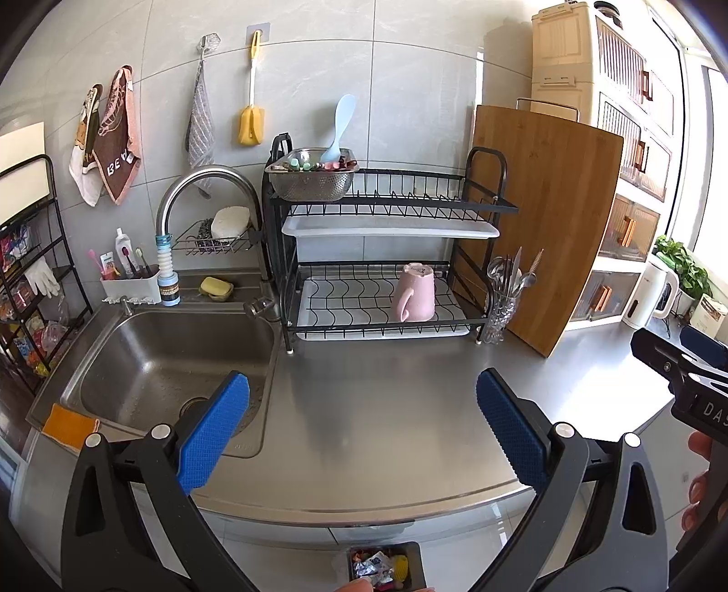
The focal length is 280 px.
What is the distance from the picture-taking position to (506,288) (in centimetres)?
50.7

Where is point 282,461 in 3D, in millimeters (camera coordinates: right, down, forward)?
(-121, 249, 348)

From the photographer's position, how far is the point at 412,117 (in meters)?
0.538

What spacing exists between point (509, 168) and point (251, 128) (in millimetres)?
556

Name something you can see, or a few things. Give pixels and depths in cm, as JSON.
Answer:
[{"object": "steel sink", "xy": [169, 360], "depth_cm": 71.2}, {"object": "black dish rack", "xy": [387, 255], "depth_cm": 73.1}, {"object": "faucet", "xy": [211, 172], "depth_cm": 40.8}, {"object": "colander", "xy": [312, 176], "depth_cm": 30.8}, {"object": "steel counter", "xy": [373, 410], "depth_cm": 43.9}, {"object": "pink mug", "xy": [414, 294], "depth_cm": 54.5}]

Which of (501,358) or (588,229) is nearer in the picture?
(588,229)

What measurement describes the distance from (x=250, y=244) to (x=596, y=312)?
0.909 meters

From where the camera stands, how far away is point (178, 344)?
70.0 centimetres

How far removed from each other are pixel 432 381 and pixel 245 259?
55.7 cm

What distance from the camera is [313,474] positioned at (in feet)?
1.103

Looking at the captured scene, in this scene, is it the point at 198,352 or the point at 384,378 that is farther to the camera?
the point at 198,352

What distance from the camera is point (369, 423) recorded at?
418 millimetres

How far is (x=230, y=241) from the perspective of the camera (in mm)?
492

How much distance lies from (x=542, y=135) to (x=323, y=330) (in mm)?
588

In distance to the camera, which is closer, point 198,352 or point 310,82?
point 310,82

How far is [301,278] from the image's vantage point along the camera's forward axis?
2.323ft

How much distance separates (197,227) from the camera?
0.604 meters

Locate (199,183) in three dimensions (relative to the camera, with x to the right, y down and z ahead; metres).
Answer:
(-0.373, -0.247, 0.519)
